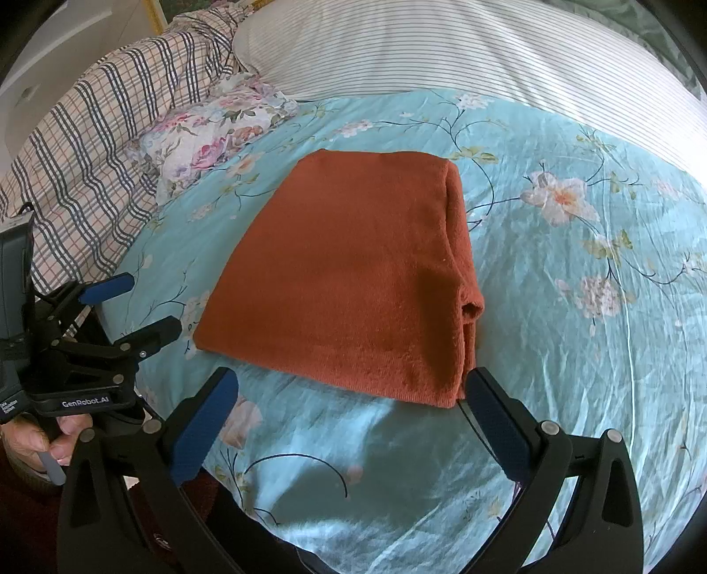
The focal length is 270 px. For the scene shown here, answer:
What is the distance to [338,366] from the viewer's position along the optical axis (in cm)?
17.9

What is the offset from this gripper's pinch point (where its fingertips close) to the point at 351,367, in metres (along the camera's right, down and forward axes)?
(-0.001, 0.013, 0.048)

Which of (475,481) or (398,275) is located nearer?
(475,481)

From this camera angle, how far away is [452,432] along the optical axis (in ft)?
0.492

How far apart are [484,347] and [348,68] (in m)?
0.645

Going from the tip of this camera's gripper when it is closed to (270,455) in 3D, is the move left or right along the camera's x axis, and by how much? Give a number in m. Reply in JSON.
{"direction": "left", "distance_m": 0.064}

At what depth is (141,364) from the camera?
268mm

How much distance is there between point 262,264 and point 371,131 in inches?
13.39

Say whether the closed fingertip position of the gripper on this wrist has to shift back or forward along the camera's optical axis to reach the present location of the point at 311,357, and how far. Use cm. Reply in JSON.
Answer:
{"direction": "forward", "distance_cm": 5.8}

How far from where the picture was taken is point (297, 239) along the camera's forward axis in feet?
0.856

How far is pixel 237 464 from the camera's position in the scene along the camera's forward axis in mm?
178

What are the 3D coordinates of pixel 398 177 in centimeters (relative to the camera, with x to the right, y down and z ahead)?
(5.4, -13.1, 28.9)

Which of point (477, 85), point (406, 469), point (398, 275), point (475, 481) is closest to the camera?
point (475, 481)

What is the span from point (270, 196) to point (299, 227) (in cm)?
17.3

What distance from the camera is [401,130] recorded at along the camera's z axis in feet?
1.344

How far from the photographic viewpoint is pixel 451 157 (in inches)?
13.55

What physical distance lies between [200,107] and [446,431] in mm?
838

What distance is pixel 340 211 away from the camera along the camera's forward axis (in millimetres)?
275

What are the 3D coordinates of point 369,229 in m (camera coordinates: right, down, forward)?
(0.016, -0.058, 0.249)

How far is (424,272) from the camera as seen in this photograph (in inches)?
7.98

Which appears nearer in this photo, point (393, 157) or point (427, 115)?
point (393, 157)

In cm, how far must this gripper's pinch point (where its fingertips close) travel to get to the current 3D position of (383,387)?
5.0

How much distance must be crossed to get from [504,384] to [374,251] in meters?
0.148

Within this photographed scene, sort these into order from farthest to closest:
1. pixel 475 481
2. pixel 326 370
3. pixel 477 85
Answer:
1. pixel 477 85
2. pixel 326 370
3. pixel 475 481

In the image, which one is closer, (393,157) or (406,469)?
(406,469)

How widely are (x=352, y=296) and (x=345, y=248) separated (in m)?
0.054

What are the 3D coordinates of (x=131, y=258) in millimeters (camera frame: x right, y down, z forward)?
(-457, -70, 428)
